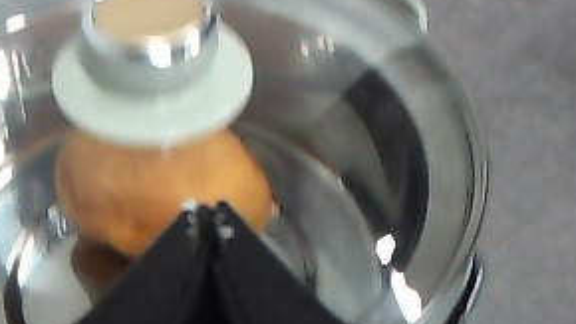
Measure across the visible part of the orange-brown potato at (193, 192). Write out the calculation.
Physical size ≈ 9.0 cm
Edge pixels: (58, 194), (271, 191)
Size in pixels = √((271 − 58)² + (194 − 191)²) = 213 px
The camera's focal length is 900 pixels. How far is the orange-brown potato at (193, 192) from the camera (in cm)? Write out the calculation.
Distance from the camera = focal length × physical size ÷ size in pixels = 900 × 9.0 ÷ 213 = 38.0 cm
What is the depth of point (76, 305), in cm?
39.4
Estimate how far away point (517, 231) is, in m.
0.47
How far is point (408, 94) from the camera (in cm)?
37.1
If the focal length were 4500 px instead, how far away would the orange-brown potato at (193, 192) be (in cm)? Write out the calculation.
Distance from the camera = focal length × physical size ÷ size in pixels = 4500 × 9.0 ÷ 213 = 190.1 cm
